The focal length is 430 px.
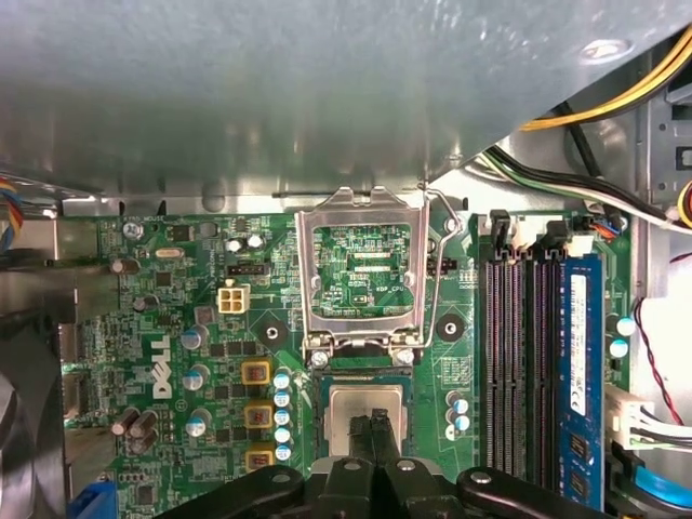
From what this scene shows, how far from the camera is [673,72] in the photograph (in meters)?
0.13

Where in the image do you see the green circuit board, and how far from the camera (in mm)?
(196, 325), 176 mm

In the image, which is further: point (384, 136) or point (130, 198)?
point (130, 198)

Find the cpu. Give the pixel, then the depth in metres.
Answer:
(343, 411), 0.176 metres

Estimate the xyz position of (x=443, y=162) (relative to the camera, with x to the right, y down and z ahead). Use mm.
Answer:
(28, -29, 121)

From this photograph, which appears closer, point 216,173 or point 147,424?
point 216,173

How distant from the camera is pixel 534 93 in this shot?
0.07m

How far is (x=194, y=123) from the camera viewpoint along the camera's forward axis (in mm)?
79

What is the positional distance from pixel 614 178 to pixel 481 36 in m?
0.18

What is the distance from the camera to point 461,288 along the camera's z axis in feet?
0.60

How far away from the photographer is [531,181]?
17.6 centimetres

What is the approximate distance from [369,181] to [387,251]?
0.124 ft

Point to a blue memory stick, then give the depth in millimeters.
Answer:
[579, 358], 164 millimeters

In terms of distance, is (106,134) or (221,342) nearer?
(106,134)

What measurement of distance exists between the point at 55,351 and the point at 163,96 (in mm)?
96

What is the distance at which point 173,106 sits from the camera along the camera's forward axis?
6.9 cm

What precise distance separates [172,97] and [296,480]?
0.263 feet

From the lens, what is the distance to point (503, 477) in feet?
0.32

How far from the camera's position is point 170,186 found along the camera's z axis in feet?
0.51

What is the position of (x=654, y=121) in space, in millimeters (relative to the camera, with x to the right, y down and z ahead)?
(138, -64, 190)
